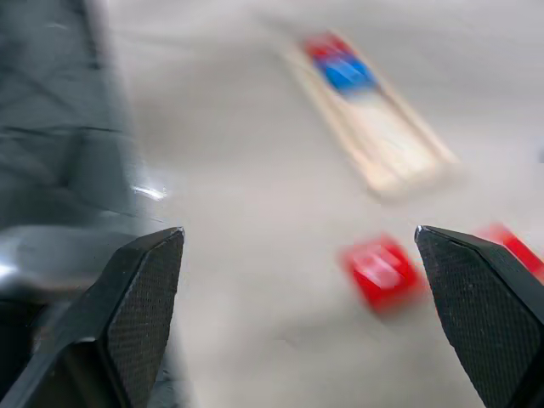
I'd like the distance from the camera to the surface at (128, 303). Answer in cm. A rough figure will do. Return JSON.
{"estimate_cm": 6}
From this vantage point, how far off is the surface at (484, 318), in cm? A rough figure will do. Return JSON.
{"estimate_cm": 7}
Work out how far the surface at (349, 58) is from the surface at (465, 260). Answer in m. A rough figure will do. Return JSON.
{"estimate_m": 0.23}
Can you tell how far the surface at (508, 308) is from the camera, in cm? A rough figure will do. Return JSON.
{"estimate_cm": 6}
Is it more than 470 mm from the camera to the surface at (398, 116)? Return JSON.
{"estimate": false}
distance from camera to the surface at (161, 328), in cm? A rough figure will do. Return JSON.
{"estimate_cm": 8}
